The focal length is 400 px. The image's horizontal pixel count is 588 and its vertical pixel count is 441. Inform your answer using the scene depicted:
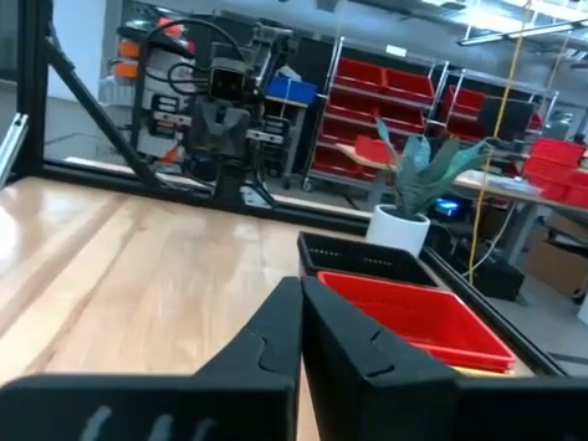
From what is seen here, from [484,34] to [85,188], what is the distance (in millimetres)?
4889

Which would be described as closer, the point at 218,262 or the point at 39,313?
the point at 39,313

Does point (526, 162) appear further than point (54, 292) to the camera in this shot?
Yes

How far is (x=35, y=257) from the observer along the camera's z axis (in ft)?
1.414

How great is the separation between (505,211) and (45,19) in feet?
10.529

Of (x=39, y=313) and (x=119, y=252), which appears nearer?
(x=39, y=313)

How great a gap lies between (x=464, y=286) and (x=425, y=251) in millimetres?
125

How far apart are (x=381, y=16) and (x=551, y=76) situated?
1952mm

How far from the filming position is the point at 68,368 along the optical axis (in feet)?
0.970

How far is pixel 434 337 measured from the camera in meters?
0.433

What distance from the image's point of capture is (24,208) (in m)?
0.548

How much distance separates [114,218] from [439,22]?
4.741 m

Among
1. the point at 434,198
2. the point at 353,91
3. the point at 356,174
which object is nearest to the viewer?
the point at 434,198

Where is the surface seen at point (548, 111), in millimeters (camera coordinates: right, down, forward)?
(2709, -1167, 4540)

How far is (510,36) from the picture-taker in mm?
4506

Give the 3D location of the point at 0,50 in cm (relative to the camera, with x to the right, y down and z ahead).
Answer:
(-296.7, -172.8, 380.7)

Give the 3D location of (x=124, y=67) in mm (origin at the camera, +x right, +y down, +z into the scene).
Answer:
(-1050, -950, 2416)

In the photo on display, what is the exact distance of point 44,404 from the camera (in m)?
0.033

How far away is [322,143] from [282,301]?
4.295 meters

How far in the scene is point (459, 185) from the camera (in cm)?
262.6

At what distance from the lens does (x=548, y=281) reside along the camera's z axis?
346.1cm

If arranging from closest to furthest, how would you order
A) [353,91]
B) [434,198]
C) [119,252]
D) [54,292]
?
[54,292]
[119,252]
[434,198]
[353,91]

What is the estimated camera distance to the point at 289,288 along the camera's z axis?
96mm
